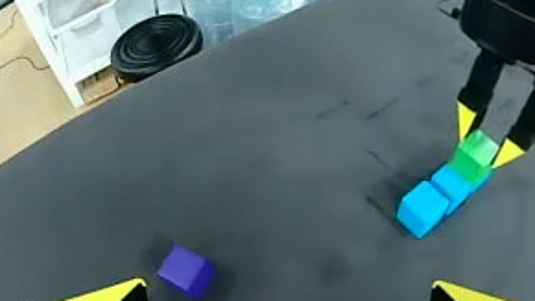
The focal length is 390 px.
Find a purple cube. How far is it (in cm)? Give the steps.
Location: (187, 272)
Edges: (163, 260), (210, 283)
Size in the image = sqrt((210 - 163)**2 + (283 - 260)**2) = 52 px
Physical size ~ 4.0 cm
Depth = focal length * physical size / size in the image = 390 * 4.0 / 52 = 30.0 cm
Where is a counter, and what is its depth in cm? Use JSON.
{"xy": [235, 157], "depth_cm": 37.7}
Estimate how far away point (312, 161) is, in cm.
36.8
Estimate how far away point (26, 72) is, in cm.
171.8
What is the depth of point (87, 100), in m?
1.52
